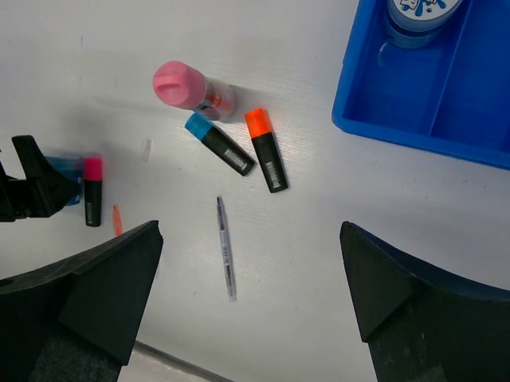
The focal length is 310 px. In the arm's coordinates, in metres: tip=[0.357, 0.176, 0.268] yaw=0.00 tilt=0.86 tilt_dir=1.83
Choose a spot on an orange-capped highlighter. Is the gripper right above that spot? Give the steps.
Orange-capped highlighter: at (257, 119)
Going straight down, the gripper lands at: (316, 194)
Gap right in the picture: about -0.070 m
Gap up in the picture: about 0.091 m
Picture right, in the arm's axes = (cos(yaw), sin(yaw)) = (cos(0.00), sin(0.00)) = (1.000, 0.000)
Picture up, in the arm's axes = (-sin(yaw), cos(yaw)) = (0.000, 1.000)
Move = gap right * picture right + gap up * picture up = -0.070 * (1.000, 0.000) + 0.091 * (0.000, 1.000) = (-0.070, 0.091) m
Target = tip + move = (0.357, 0.176) + (-0.070, 0.091) = (0.287, 0.267) m
Distance to move = sqrt((-0.070)^2 + 0.091^2) = 0.115 m
Lined up (within 0.02 m)? 0.115 >= 0.02, so no
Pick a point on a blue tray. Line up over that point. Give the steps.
Blue tray: at (438, 97)
Going straight down, the gripper lands at: (316, 194)
Gap right in the picture: about 0.125 m
Gap up in the picture: about 0.103 m
Picture right, in the arm's axes = (cos(yaw), sin(yaw)) = (cos(0.00), sin(0.00)) = (1.000, 0.000)
Picture up, in the arm's axes = (-sin(yaw), cos(yaw)) = (0.000, 1.000)
Move = gap right * picture right + gap up * picture up = 0.125 * (1.000, 0.000) + 0.103 * (0.000, 1.000) = (0.125, 0.103) m
Target = tip + move = (0.357, 0.176) + (0.125, 0.103) = (0.482, 0.279) m
Distance to move = sqrt(0.125^2 + 0.103^2) = 0.162 m
Lined up to begin with (within 0.02 m)? 0.162 >= 0.02, so no
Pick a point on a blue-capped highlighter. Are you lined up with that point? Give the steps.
Blue-capped highlighter: at (217, 141)
Going straight down, the gripper lands at: (316, 194)
Gap right in the picture: about -0.124 m
Gap up in the picture: about 0.067 m
Picture right, in the arm's axes = (cos(yaw), sin(yaw)) = (cos(0.00), sin(0.00)) = (1.000, 0.000)
Picture up, in the arm's axes = (-sin(yaw), cos(yaw)) = (0.000, 1.000)
Move = gap right * picture right + gap up * picture up = -0.124 * (1.000, 0.000) + 0.067 * (0.000, 1.000) = (-0.124, 0.067) m
Target = tip + move = (0.357, 0.176) + (-0.124, 0.067) = (0.233, 0.243) m
Distance to move = sqrt((-0.124)^2 + 0.067^2) = 0.141 m
Lined up (within 0.02 m)? 0.141 >= 0.02, so no
